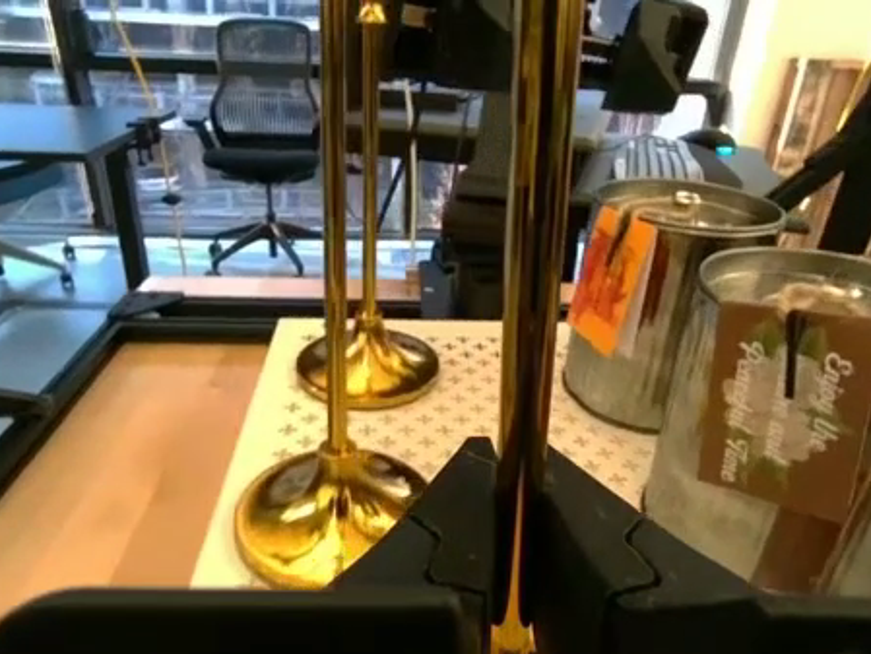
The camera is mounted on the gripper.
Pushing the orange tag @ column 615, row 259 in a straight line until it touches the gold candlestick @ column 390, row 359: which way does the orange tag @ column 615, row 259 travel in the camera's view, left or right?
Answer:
left
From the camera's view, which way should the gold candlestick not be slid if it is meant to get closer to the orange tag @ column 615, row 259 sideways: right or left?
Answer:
left
